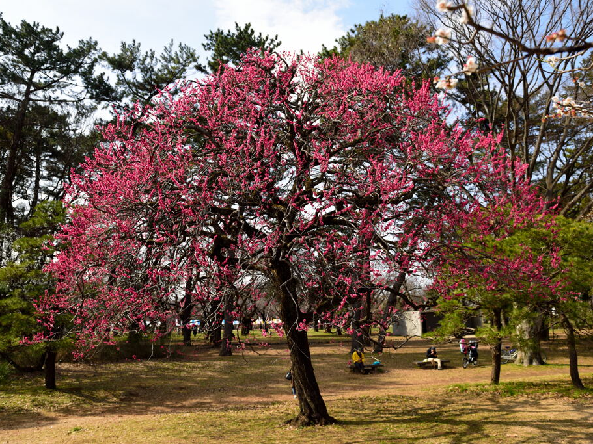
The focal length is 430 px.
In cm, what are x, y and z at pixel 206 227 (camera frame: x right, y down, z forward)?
(-193, 12, 918)

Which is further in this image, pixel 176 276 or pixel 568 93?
pixel 568 93

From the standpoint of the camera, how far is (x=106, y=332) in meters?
9.12

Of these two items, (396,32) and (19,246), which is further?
(396,32)

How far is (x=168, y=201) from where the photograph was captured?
8218 millimetres

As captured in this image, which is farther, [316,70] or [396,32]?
[396,32]

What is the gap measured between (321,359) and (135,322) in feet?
57.2

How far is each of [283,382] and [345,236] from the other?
10.5 metres

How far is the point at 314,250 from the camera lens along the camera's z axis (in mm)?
8113

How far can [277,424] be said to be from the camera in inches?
403

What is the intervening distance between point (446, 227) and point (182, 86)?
269 inches

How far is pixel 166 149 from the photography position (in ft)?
28.9

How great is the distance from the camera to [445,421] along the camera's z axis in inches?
393

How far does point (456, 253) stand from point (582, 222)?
676 centimetres

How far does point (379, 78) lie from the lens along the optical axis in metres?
9.80

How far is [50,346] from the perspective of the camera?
14.0 metres

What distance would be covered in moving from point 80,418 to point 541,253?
536 inches

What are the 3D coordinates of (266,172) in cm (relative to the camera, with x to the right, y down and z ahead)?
(-60, -99, 862)

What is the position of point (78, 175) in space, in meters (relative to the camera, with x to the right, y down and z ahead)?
(-5.03, -1.08, 9.87)

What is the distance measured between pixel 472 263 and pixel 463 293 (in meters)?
3.88

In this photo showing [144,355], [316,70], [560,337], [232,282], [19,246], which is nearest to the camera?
[232,282]

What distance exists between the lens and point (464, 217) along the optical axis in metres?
8.48

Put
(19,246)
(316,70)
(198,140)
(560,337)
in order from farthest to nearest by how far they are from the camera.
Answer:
(560,337) → (19,246) → (198,140) → (316,70)
